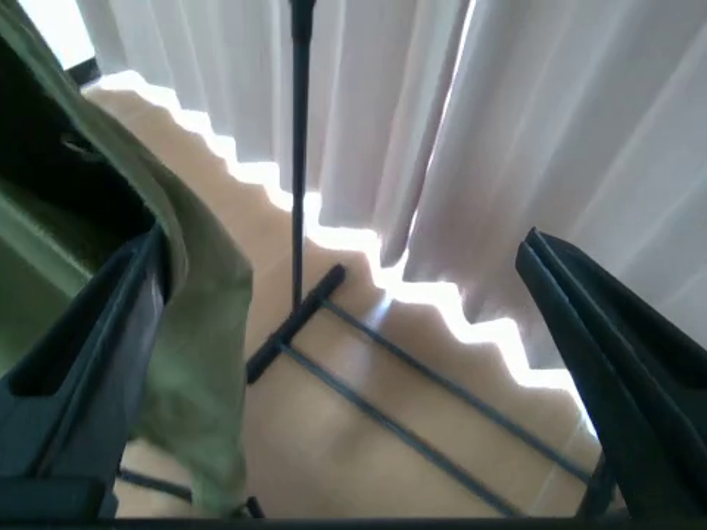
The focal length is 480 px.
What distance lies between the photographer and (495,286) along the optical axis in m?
1.089

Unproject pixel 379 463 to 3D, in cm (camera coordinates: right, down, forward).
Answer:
(5.2, 41.0, 99.4)

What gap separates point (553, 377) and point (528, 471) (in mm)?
216

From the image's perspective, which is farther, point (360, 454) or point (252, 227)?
point (252, 227)

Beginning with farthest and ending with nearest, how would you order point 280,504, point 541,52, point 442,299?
point 442,299 > point 280,504 > point 541,52

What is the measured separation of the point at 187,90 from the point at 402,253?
75.2cm

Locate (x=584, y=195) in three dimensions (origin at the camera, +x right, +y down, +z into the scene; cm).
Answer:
(37.1, -11.4, 80.1)

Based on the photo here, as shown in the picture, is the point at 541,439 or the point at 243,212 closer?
the point at 541,439

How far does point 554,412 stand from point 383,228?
0.556 m

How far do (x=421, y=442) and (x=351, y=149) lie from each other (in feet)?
2.116

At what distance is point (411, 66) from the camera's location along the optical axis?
2.646ft

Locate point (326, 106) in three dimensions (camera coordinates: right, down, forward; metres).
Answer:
(-0.060, -0.341, 1.022)

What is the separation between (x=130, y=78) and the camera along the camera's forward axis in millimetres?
1447

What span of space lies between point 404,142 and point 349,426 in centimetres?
60.4

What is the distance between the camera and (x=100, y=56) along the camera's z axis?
144.1cm

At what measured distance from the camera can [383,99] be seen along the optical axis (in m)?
0.889

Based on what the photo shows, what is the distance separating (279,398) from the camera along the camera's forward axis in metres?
1.057

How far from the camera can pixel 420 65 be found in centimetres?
79.6

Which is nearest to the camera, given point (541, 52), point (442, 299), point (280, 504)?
point (541, 52)

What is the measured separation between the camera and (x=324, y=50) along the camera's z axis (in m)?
0.910

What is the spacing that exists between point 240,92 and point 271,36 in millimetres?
221

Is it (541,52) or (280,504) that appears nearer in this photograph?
(541,52)

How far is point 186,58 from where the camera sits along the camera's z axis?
118.6 centimetres
